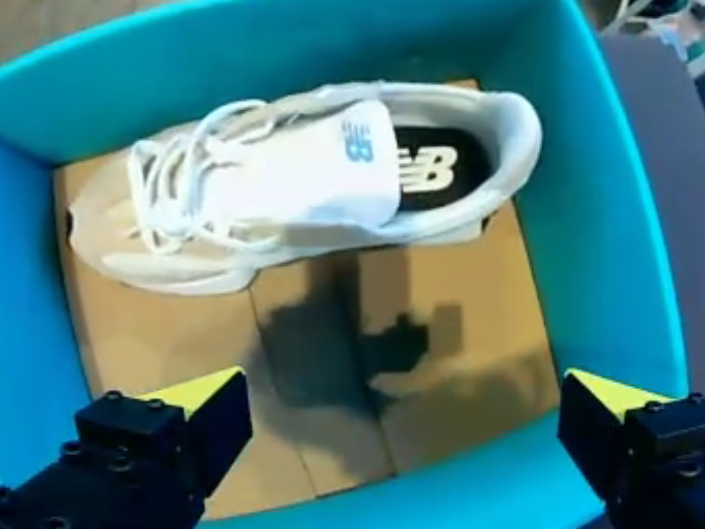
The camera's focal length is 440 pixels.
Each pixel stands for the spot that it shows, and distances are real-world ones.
* **the spot at (335, 470) ↔ the spot at (462, 412) distance:** 0.103 meters
* **depth of the spot at (633, 416):** 0.071 meters
* **lens-to-spot at (154, 306) distance:** 0.286 meters
* **3D dist the spot at (154, 306) to the spot at (633, 416):** 0.291 meters
* **the spot at (462, 412) camera depth:** 0.307 meters
